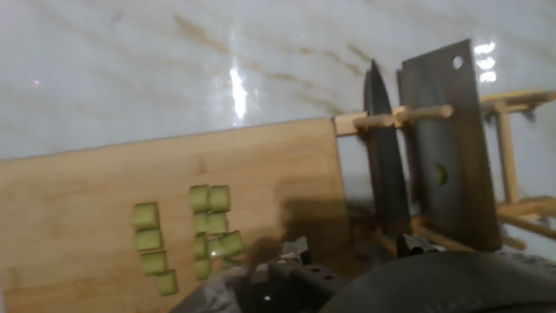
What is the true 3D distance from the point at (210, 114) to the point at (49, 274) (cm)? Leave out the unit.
20.8
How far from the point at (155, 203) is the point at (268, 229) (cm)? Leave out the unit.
10.8
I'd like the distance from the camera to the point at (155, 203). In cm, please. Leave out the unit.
36.3
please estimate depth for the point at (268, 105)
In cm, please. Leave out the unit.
39.1
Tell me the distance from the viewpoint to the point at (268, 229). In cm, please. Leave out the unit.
37.7
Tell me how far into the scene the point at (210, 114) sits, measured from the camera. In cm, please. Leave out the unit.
38.7
